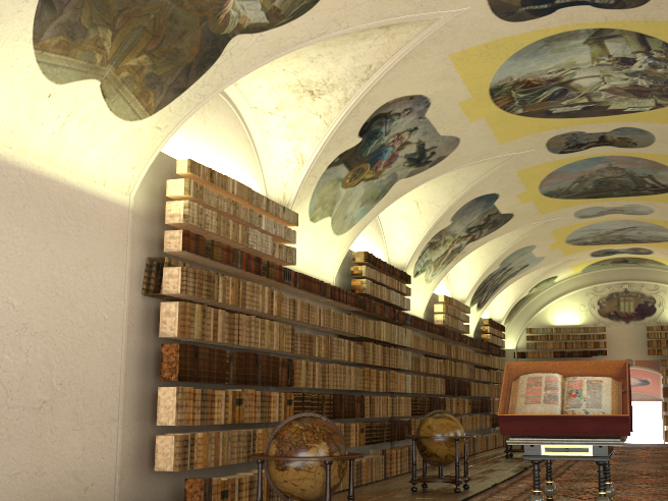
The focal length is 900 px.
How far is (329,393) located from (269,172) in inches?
173

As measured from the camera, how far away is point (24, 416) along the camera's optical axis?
9741 millimetres

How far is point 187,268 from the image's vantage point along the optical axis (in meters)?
12.0

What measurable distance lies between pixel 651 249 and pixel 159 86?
88.1 feet

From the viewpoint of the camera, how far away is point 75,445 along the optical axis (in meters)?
10.5

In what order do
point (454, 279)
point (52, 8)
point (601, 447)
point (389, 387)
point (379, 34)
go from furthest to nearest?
point (454, 279) > point (389, 387) > point (379, 34) > point (52, 8) > point (601, 447)

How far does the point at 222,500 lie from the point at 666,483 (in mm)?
9698

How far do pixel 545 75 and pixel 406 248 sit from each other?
7.93m

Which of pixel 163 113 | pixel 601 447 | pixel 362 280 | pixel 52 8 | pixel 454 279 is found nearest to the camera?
pixel 601 447

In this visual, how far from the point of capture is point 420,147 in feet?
59.4

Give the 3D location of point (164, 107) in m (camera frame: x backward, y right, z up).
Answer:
(-11.71, -2.16, 1.83)

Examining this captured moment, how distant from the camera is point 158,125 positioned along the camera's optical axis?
1182 cm

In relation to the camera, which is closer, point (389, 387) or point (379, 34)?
point (379, 34)

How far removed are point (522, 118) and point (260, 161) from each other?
5820mm

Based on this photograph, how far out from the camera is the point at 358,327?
18800 mm

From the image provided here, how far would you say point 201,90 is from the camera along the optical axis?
12.1 metres

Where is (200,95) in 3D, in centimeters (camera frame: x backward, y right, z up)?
(-1213, -177, 206)

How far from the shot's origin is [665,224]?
2878 centimetres

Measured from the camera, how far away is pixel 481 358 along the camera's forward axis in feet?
105

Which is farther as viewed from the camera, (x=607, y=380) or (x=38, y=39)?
(x=38, y=39)

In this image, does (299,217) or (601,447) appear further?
(299,217)

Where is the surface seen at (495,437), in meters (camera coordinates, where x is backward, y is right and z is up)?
(-31.66, 5.71, -6.62)

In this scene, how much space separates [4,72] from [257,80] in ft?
18.9
